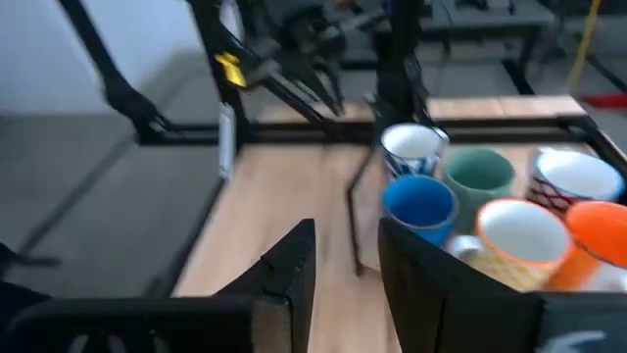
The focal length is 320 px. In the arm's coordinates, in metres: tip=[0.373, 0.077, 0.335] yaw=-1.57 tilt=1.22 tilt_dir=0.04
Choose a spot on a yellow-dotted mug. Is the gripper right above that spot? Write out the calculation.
Yellow-dotted mug: pixel (516, 250)
Spot straight below the gripper: below the image
Gap right in the image ≈ 0.174 m
Gap up in the image ≈ 0.130 m
Image right, in the arm's axes = (cos(yaw), sin(yaw)) = (cos(-1.57), sin(-1.57)) = (0.001, -1.000)
Image up, in the arm's axes = (-sin(yaw), cos(yaw)) = (1.000, 0.001)
Move = gap right × image right + gap up × image up = 0.174 × (0.001, -1.000) + 0.130 × (1.000, 0.001) = (0.130, -0.174) m
Target = tip + move = (0.373, 0.077) + (0.130, -0.174) = (0.503, -0.097) m
Length of the move = √(0.130² + (-0.174)²) = 0.217 m
Lined up (within 0.02 m)? 0.217 ≥ 0.02, so no
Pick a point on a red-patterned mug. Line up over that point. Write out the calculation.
Red-patterned mug: pixel (573, 176)
Spot straight below the gripper: below the image
Gap right in the image ≈ 0.272 m
Gap up in the image ≈ 0.214 m
Image right, in the arm's axes = (cos(yaw), sin(yaw)) = (cos(-1.57), sin(-1.57)) = (0.001, -1.000)
Image up, in the arm's axes = (-sin(yaw), cos(yaw)) = (1.000, 0.001)
Move = gap right × image right + gap up × image up = 0.272 × (0.001, -1.000) + 0.214 × (1.000, 0.001) = (0.214, -0.272) m
Target = tip + move = (0.373, 0.077) + (0.214, -0.272) = (0.587, -0.195) m
Length of the move = √(0.214² + (-0.272)²) = 0.346 m
Already lined up (within 0.02 m)? 0.346 ≥ 0.02, so no
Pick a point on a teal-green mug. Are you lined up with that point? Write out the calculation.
Teal-green mug: pixel (480, 172)
Spot straight below the gripper: below the image
Gap right in the image ≈ 0.195 m
Gap up in the image ≈ 0.275 m
Image right, in the arm's axes = (cos(yaw), sin(yaw)) = (cos(-1.57), sin(-1.57)) = (0.001, -1.000)
Image up, in the arm's axes = (-sin(yaw), cos(yaw)) = (1.000, 0.001)
Move = gap right × image right + gap up × image up = 0.195 × (0.001, -1.000) + 0.275 × (1.000, 0.001) = (0.275, -0.195) m
Target = tip + move = (0.373, 0.077) + (0.275, -0.195) = (0.648, -0.118) m
Length of the move = √(0.275² + (-0.195)²) = 0.337 m
Lined up (within 0.02 m)? 0.337 ≥ 0.02, so no
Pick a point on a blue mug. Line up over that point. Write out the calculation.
Blue mug: pixel (421, 205)
Spot straight below the gripper: below the image
Gap right in the image ≈ 0.102 m
Gap up in the image ≈ 0.228 m
Image right, in the arm's axes = (cos(yaw), sin(yaw)) = (cos(-1.57), sin(-1.57)) = (0.001, -1.000)
Image up, in the arm's axes = (-sin(yaw), cos(yaw)) = (1.000, 0.001)
Move = gap right × image right + gap up × image up = 0.102 × (0.001, -1.000) + 0.228 × (1.000, 0.001) = (0.228, -0.102) m
Target = tip + move = (0.373, 0.077) + (0.228, -0.102) = (0.601, -0.025) m
Length of the move = √(0.228² + (-0.102)²) = 0.250 m
Already lined up (within 0.02 m)? 0.250 ≥ 0.02, so no
